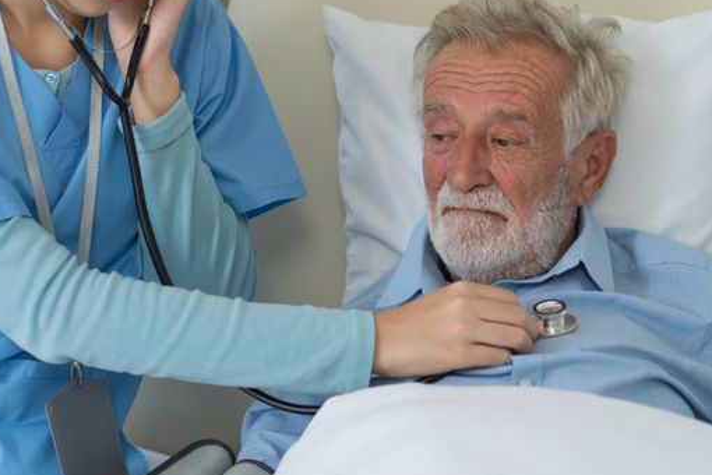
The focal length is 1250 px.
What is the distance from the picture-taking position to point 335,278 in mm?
1879

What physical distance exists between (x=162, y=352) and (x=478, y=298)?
0.35m

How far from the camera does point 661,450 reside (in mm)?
1066

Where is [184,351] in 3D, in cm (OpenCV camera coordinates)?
(-18, 12, 135)

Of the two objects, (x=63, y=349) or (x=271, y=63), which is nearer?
(x=63, y=349)

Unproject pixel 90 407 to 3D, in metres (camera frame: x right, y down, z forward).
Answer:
(-0.32, 0.20, 1.49)

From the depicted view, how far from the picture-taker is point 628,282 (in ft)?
5.33

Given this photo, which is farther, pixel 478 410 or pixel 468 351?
pixel 468 351

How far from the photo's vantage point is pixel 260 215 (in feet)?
6.27

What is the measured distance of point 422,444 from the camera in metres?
1.05

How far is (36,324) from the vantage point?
1330 millimetres

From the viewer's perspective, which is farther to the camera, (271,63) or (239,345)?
(271,63)

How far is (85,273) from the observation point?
1351mm

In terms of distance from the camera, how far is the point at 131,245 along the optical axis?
5.34 ft

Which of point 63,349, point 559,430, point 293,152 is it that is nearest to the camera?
point 559,430

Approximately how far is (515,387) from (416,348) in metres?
0.20

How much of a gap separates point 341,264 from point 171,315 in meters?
0.56

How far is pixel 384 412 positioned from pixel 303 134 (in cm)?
86

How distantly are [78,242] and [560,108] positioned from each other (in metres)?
0.63

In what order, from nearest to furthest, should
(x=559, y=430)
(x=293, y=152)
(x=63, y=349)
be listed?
1. (x=559, y=430)
2. (x=63, y=349)
3. (x=293, y=152)

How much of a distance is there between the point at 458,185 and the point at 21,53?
1.81 feet

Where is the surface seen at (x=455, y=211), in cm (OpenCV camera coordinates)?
(13, -3, 158)

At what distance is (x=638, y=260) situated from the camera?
165 cm
